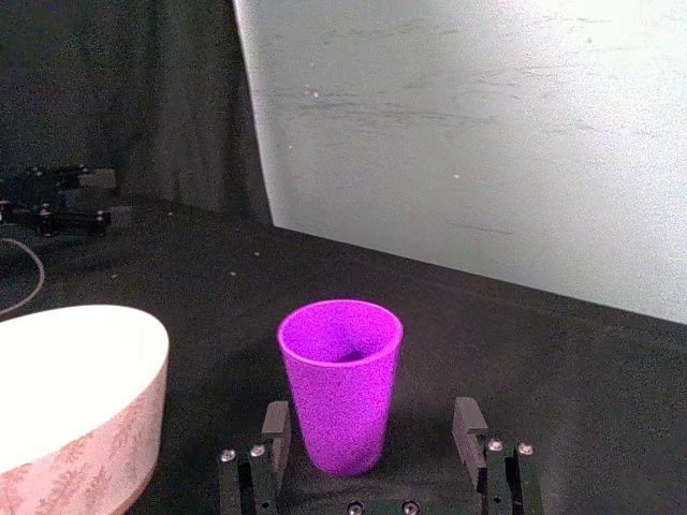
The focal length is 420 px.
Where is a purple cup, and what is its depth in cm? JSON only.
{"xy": [339, 346], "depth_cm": 26.0}
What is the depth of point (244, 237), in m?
0.601
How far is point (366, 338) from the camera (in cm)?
25.3
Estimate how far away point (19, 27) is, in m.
0.690
